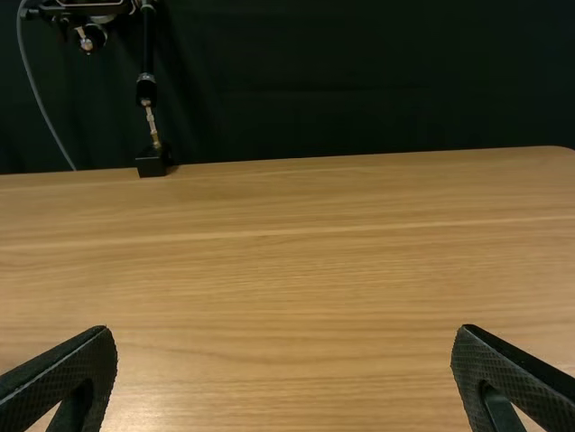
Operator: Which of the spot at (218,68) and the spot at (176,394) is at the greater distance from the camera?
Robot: the spot at (218,68)
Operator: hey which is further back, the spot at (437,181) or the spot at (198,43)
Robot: the spot at (198,43)
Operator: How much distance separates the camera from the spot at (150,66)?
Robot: Looks like 58.3 centimeters.
